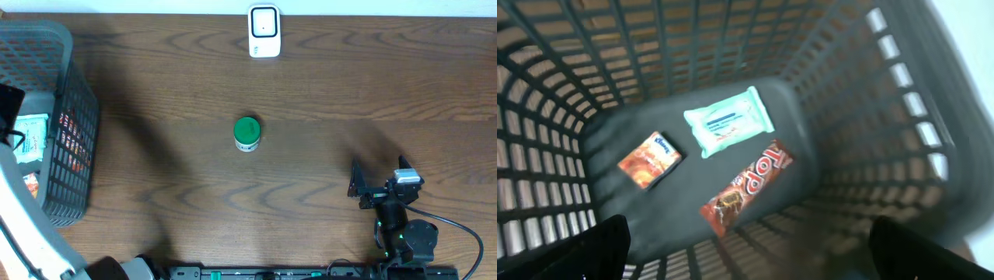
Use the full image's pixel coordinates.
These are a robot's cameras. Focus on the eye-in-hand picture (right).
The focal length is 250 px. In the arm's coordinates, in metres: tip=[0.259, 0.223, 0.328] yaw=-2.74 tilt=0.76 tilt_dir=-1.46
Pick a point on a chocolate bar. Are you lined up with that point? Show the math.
Chocolate bar: pixel (747, 186)
Going straight down, the gripper lands at: (692, 213)
Offset right in the image ≈ 0.080 m
Offset up in the image ≈ 0.041 m
Image right, in the arm's axes = (cos(yaw), sin(yaw)) = (cos(-2.74), sin(-2.74)) = (-0.920, -0.391)
Image up, in the arm's axes = (-sin(yaw), cos(yaw)) = (0.391, -0.920)
Move = offset right × image right + offset up × image up = 0.080 × (-0.920, -0.391) + 0.041 × (0.391, -0.920) = (-0.058, -0.069) m
Target = tip + move = (0.259, 0.223) + (-0.058, -0.069) = (0.201, 0.154) m
Length of the move = √((-0.058)² + (-0.069)²) = 0.090 m
Lined up (within 0.02 m)? 0.090 ≥ 0.02, so no
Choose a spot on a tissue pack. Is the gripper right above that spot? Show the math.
Tissue pack: pixel (650, 158)
Going straight down, the gripper lands at: (692, 213)
Offset right in the image ≈ -0.066 m
Offset up in the image ≈ 0.076 m
Image right, in the arm's axes = (cos(yaw), sin(yaw)) = (cos(-2.74), sin(-2.74)) = (-0.920, -0.391)
Image up, in the arm's axes = (-sin(yaw), cos(yaw)) = (0.391, -0.920)
Move = offset right × image right + offset up × image up = -0.066 × (-0.920, -0.391) + 0.076 × (0.391, -0.920) = (0.090, -0.044) m
Target = tip + move = (0.259, 0.223) + (0.090, -0.044) = (0.349, 0.179) m
Length of the move = √(0.090² + (-0.044)²) = 0.100 m
Lined up (within 0.02 m)? 0.100 ≥ 0.02, so no
